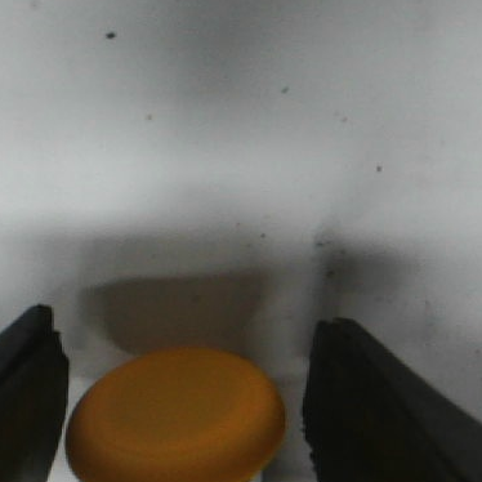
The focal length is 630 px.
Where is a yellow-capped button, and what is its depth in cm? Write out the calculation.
Position in the image: (177, 427)
Endpoints: (73, 470), (276, 389)
Size in pixels = sqrt((276 - 73)**2 + (470 - 389)**2) = 219 px
Actual size ~ 3.7 cm
Distance = focal length * actual size / size in pixels = 630 * 3.7 / 219 = 10.6 cm
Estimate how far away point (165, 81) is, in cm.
11.6
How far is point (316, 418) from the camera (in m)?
0.113
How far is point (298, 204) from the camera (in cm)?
12.2
